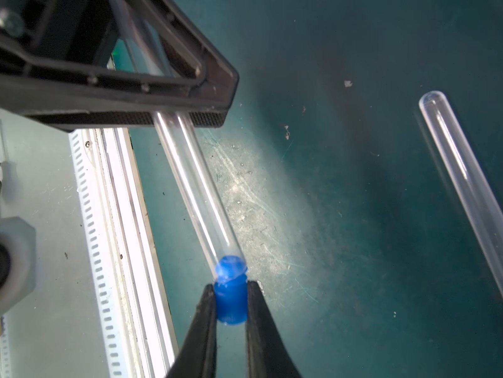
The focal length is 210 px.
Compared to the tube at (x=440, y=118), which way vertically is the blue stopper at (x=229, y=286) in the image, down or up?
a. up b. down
b.
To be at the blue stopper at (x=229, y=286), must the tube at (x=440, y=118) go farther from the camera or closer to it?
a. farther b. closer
b.
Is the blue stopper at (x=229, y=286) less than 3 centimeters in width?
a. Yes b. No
a.
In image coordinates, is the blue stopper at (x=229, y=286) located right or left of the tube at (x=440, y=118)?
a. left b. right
a.
